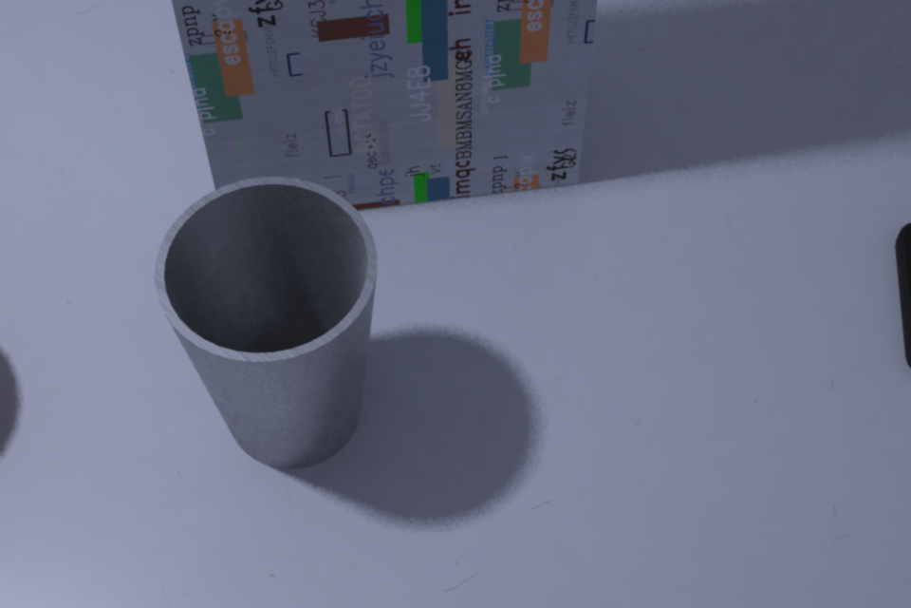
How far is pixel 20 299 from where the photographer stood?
1.871 ft

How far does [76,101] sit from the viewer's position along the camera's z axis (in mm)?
623

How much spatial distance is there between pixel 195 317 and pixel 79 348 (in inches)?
3.30

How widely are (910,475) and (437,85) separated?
0.217 meters

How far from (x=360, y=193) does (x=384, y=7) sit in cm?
10.2

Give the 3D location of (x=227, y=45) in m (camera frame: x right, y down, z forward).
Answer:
(-0.077, -0.087, 0.503)

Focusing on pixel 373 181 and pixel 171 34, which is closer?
pixel 373 181

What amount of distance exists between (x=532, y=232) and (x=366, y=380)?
0.300 ft

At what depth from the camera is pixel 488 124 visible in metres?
0.559

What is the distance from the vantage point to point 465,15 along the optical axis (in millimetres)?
508

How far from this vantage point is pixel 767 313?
0.566 m

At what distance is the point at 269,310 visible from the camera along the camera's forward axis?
0.531 metres

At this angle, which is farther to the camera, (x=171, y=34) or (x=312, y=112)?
(x=171, y=34)

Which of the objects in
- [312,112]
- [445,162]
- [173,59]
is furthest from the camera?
[173,59]

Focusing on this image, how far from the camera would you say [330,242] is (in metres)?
0.496

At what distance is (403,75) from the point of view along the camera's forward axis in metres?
0.529

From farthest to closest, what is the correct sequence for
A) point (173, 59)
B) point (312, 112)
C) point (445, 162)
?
point (173, 59) > point (445, 162) > point (312, 112)

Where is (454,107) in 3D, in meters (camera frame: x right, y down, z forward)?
(-0.001, -0.072, 0.548)

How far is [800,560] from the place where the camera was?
0.512m

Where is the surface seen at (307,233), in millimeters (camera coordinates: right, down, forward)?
(-49, -24, 499)

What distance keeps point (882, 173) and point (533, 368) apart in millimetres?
168

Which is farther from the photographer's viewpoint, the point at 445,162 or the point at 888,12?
the point at 888,12

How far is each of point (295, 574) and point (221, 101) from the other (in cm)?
16.7
